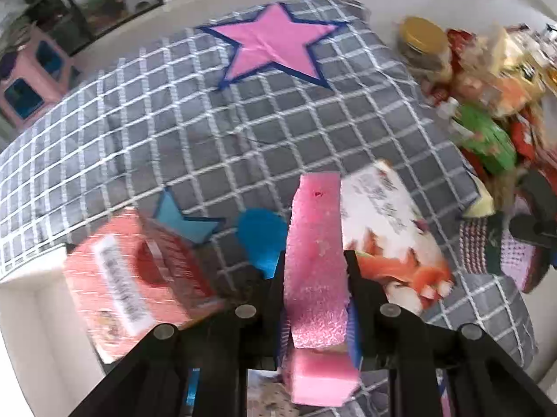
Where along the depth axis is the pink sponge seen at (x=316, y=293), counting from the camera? 83 mm.
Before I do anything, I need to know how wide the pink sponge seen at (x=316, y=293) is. 20 mm.
